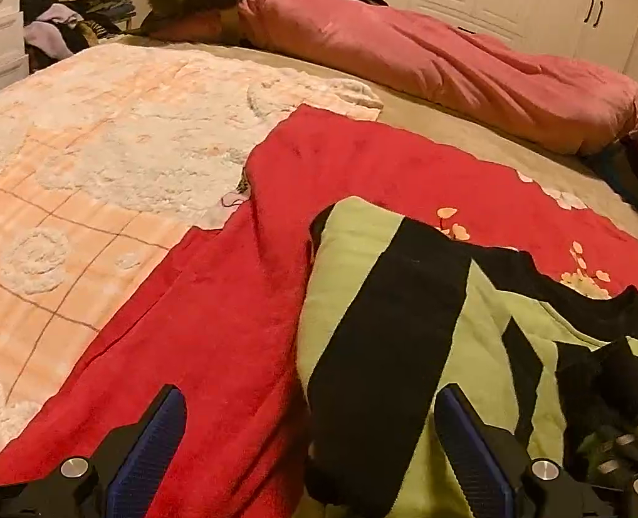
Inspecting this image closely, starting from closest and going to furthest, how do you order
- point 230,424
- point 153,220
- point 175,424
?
1. point 175,424
2. point 230,424
3. point 153,220

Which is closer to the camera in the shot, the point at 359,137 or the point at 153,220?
the point at 153,220

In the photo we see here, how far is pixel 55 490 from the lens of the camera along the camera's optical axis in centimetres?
5.5

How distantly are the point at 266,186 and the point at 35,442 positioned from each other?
22.5 cm

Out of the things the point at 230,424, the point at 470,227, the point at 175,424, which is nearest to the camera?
the point at 175,424

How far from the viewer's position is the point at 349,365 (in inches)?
5.15

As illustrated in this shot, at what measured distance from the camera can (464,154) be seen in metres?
0.456

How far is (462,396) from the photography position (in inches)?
4.11

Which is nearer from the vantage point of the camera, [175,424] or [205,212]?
[175,424]

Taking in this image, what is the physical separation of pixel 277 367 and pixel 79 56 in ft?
2.748

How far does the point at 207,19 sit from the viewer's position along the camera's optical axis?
2.545 ft

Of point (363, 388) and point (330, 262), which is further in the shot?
point (330, 262)

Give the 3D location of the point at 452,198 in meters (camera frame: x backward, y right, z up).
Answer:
(-0.364, 0.131, 0.062)

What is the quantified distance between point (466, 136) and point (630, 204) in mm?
433

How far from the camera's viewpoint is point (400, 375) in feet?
0.423

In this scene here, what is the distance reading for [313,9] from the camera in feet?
2.376

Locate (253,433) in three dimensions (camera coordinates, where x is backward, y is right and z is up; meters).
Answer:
(-0.151, -0.028, -0.074)

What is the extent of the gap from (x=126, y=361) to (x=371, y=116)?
1.594ft

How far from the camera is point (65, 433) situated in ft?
0.431

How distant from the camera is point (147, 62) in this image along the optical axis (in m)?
0.605

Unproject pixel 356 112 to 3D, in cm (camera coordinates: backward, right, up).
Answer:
(-53.7, 5.5, 21.6)

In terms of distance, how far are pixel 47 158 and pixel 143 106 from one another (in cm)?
16.1

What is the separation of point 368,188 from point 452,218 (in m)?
0.082
